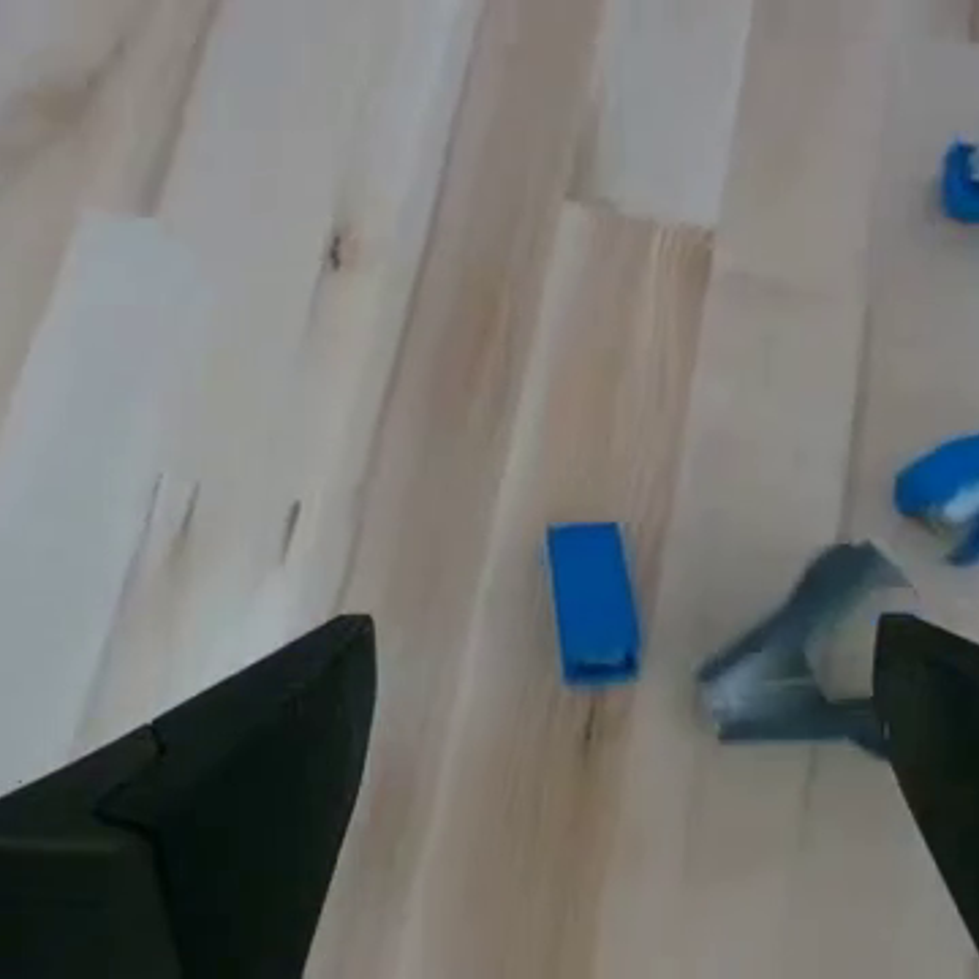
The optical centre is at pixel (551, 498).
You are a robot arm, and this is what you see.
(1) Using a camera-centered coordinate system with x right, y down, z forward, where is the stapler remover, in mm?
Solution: (56, 35, 204)
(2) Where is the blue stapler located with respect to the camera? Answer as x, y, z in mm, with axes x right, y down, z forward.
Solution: (9, 23, 199)
